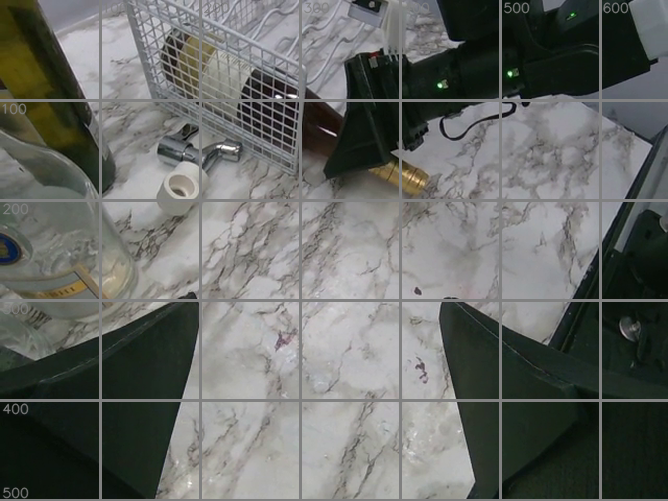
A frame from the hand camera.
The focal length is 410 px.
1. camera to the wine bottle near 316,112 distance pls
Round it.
In this image, the depth of the wine bottle near 316,112 is roughly 45 cm.
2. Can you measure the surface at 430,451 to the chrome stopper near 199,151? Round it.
The estimated distance from the chrome stopper near 199,151 to the surface at 430,451 is 38 cm.
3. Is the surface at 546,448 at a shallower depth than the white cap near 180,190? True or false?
true
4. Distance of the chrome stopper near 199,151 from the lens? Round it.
The distance from the camera to the chrome stopper near 199,151 is 45 cm.
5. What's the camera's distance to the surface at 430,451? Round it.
The surface at 430,451 sits 36 cm from the camera.
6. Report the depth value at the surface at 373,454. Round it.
By my estimate, the surface at 373,454 is 35 cm from the camera.
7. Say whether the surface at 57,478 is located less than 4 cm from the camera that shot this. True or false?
false
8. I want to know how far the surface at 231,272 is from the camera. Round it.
The camera sees the surface at 231,272 at a depth of 41 cm.
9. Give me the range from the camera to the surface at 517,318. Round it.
The surface at 517,318 sits 43 cm from the camera.
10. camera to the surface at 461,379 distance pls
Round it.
Seen from the camera, the surface at 461,379 lies at a depth of 13 cm.
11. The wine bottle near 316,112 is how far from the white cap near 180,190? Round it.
The distance separating the white cap near 180,190 and the wine bottle near 316,112 is roughly 17 cm.
